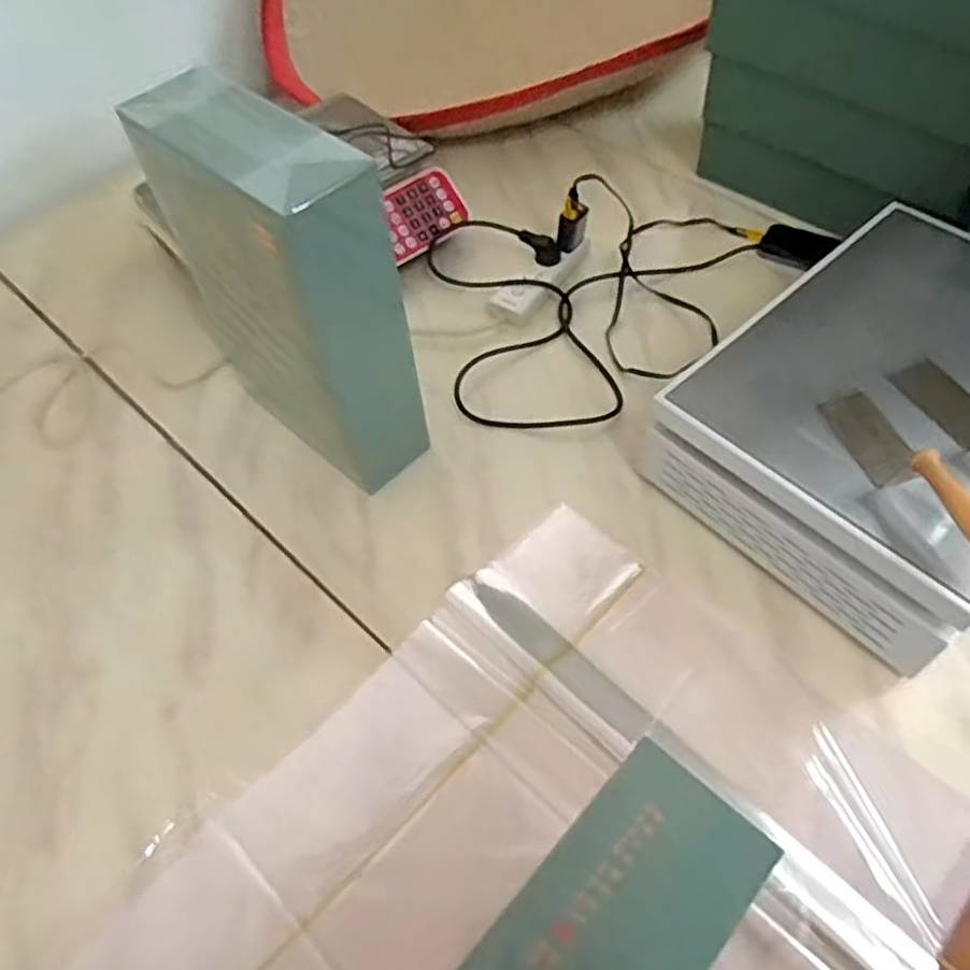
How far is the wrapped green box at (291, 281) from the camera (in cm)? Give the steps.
Edges: (192, 69), (377, 491)
Real size ~ 44.8 cm
Size in the image = sqrt((377 - 192)**2 + (491 - 69)**2) = 461 px
Focal length ~ 770 px
Distance from the camera = focal length * real size / size in the image = 770 * 44.8 / 461 = 74.8 cm
